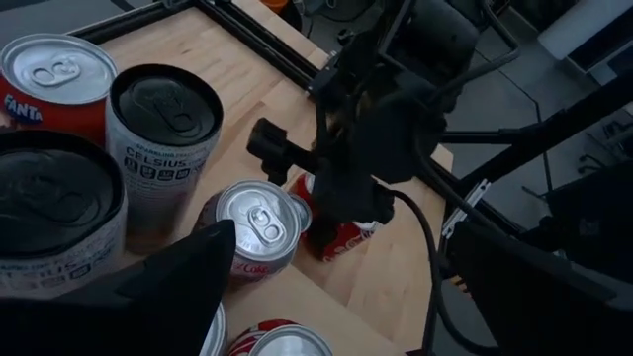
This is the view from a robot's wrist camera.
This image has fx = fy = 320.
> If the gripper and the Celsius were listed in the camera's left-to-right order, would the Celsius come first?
Yes
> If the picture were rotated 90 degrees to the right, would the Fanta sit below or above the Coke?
Above
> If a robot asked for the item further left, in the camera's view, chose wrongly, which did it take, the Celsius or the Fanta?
The Celsius
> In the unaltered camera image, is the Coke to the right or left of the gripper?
Left
